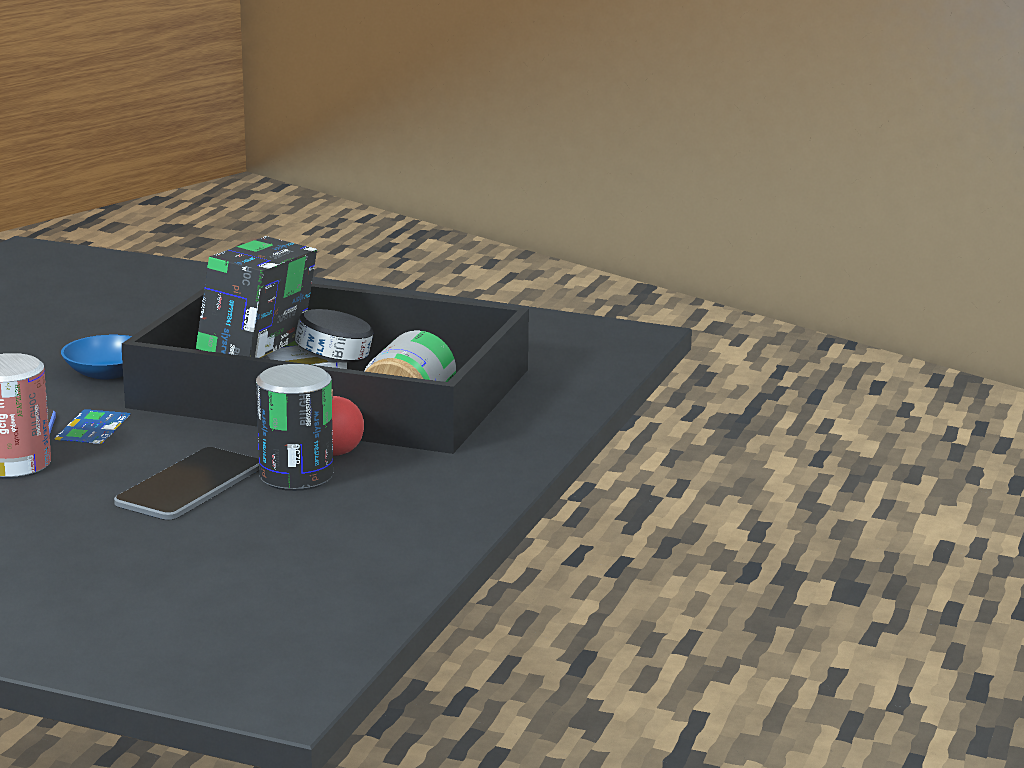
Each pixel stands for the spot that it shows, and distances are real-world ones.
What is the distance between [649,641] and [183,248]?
2.303m

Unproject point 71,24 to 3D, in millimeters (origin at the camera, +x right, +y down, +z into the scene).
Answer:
(-1145, -935, 5197)

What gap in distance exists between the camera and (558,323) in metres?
2.461

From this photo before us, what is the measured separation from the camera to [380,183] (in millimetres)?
5411

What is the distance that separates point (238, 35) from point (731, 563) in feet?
9.141

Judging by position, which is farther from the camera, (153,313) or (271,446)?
(153,313)

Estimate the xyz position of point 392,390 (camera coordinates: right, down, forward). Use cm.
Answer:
(-12.4, 0.7, 207.4)

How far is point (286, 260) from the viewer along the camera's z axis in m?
2.191

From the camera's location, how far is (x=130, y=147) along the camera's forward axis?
17.856 feet

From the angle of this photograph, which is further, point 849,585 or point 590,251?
point 590,251

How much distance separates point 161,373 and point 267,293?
0.469 feet

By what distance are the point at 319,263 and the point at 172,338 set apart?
2.742 metres

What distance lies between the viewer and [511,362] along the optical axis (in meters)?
2.241

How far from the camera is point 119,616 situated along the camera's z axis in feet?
5.694

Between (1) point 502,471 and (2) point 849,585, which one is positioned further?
(2) point 849,585

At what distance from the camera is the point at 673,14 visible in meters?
4.597

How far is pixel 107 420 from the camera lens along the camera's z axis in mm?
2149
